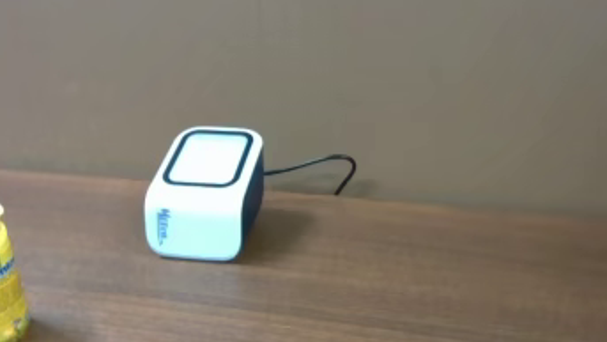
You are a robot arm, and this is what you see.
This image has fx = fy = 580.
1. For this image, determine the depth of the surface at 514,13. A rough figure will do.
0.55 meters
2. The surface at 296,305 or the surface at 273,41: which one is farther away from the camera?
the surface at 273,41
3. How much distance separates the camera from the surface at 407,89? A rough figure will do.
0.61 meters
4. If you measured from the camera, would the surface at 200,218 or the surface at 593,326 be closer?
the surface at 593,326
